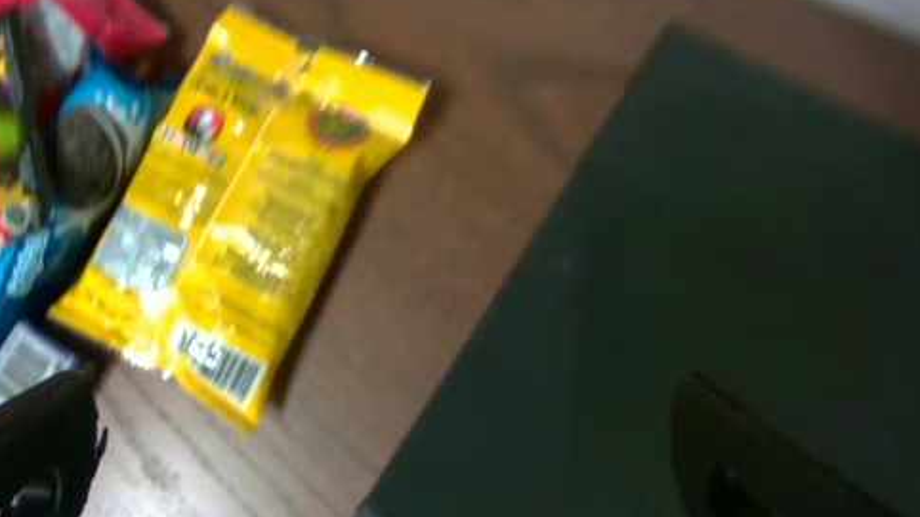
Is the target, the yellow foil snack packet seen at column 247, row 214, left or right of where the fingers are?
Should be left.

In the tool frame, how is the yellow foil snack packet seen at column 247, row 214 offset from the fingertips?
It's 5.6 cm left, 4.9 cm down and 16.8 cm forward in the gripper's frame.

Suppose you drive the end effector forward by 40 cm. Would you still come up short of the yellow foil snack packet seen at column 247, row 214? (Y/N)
N.

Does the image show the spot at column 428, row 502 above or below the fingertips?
The spot at column 428, row 502 appears below the fingertips in the image.

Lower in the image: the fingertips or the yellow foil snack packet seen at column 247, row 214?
In the image, the fingertips appear lower than the yellow foil snack packet seen at column 247, row 214.

